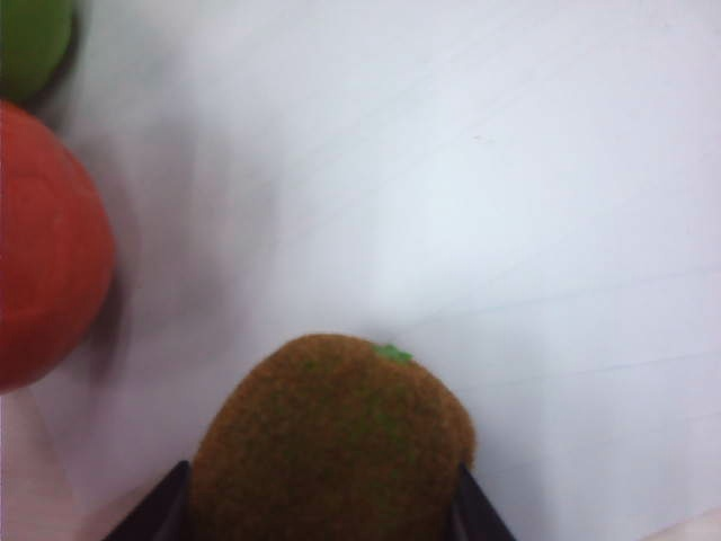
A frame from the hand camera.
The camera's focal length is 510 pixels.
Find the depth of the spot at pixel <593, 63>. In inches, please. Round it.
5

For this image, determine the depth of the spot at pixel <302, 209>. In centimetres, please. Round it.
15

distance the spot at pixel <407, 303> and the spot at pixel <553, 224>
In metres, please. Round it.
0.04

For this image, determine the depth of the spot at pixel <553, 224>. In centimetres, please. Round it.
13

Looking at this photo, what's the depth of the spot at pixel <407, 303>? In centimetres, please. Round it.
14

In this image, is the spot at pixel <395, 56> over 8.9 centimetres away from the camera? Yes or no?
Yes.

